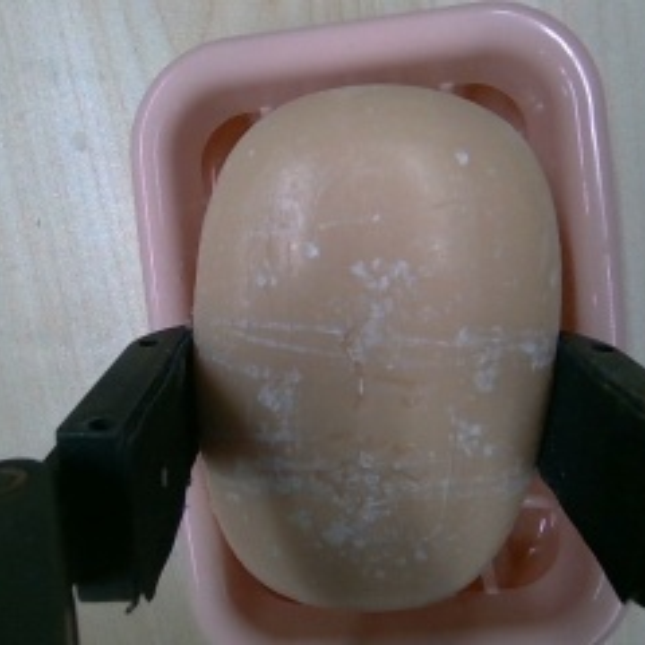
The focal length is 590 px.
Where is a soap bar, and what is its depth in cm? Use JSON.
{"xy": [377, 278], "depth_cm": 7.6}
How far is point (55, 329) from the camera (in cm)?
14.2
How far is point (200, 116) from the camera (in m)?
0.103
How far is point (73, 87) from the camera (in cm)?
13.7
